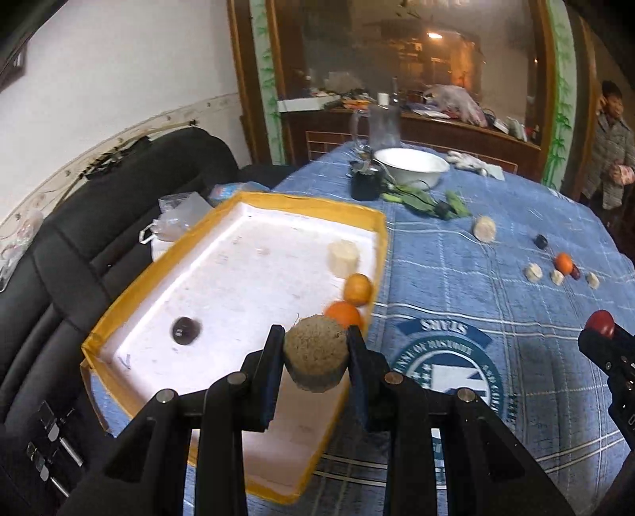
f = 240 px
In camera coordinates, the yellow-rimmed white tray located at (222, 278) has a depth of 261 millimetres.
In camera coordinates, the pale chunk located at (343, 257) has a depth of 243 millimetres.
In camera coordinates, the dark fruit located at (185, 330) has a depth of 191 millimetres.
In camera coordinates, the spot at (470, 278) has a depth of 244 millimetres.
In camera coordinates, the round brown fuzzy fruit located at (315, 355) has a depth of 96 millimetres.
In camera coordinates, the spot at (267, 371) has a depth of 78 millimetres.
